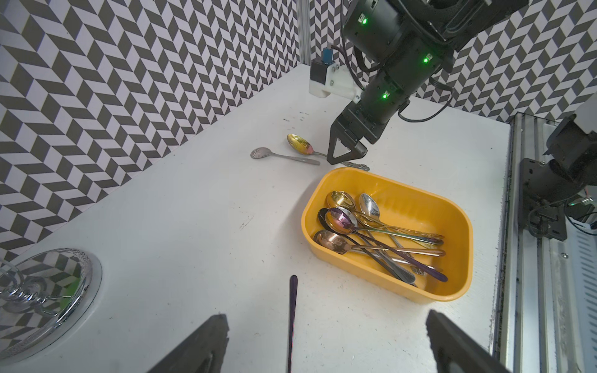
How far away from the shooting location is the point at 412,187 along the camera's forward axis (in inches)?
13.94

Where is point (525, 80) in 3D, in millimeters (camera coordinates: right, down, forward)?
(542, -299, 548)

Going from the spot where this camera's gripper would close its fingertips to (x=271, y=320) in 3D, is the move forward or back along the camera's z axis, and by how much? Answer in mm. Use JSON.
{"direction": "forward", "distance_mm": 205}

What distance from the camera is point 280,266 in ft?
1.132

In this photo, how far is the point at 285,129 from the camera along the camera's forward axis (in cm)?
56.1

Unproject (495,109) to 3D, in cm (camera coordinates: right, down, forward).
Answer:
(52.4, -25.5, 62.0)

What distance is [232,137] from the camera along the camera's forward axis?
1.794 ft

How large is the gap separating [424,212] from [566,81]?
53.5cm

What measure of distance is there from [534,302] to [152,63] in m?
0.780

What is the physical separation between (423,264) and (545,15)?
1.990 ft

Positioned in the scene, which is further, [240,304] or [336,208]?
[336,208]

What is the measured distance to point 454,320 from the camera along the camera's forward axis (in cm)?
29.7

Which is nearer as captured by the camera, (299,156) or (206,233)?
(206,233)

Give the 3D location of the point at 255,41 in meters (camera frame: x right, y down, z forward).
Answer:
(-0.181, -0.439, 0.615)

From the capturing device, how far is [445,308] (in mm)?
306

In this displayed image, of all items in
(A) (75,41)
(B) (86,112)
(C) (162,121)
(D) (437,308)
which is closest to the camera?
(D) (437,308)

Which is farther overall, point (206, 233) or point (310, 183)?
point (310, 183)

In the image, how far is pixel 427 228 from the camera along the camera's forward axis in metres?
0.377

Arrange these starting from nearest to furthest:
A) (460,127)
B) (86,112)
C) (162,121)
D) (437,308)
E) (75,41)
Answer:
(437,308) < (75,41) < (86,112) < (162,121) < (460,127)

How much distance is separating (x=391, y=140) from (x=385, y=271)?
1.055 feet

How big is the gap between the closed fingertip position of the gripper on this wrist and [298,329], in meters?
0.232

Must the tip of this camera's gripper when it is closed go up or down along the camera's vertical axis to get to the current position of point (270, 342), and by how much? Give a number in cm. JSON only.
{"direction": "down", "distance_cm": 13.1}

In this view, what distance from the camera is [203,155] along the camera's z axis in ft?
1.674

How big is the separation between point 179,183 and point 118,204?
4.66 inches

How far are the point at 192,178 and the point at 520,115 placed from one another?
868 millimetres

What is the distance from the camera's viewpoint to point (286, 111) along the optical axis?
0.611 metres

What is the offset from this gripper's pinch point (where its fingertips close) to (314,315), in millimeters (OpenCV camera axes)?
(-5, 105, 208)
